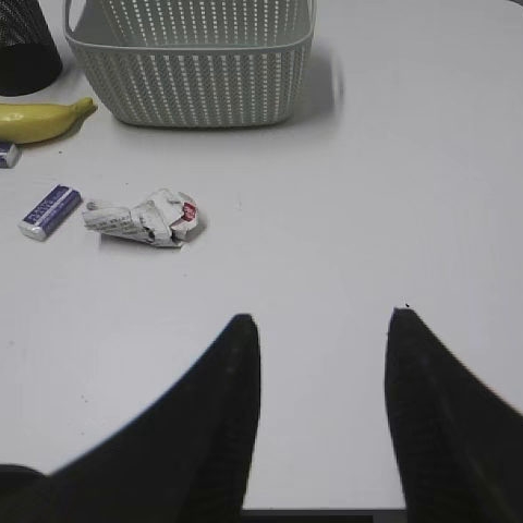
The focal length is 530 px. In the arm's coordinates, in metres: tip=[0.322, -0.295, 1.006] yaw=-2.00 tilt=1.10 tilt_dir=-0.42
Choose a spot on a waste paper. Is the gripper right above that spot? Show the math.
Waste paper: at (145, 218)
Spot straight below the gripper: below the picture
Gap right in the picture ≈ -0.133 m
Gap up in the picture ≈ 0.214 m
Picture right, in the arm's axes = (cos(yaw), sin(yaw)) = (cos(-2.00), sin(-2.00)) = (-0.416, -0.909)
Picture up, in the arm's axes = (-sin(yaw), cos(yaw)) = (0.909, -0.416)
Move = gap right · picture right + gap up · picture up = -0.133 · (-0.416, -0.909) + 0.214 · (0.909, -0.416) = (0.250, 0.032) m
Target = tip + move = (0.322, -0.295) + (0.250, 0.032) = (0.572, -0.263) m
Length of the move = √(0.250² + 0.032²) = 0.252 m
Lined up (within 0.02 m)? 0.252 ≥ 0.02, so no
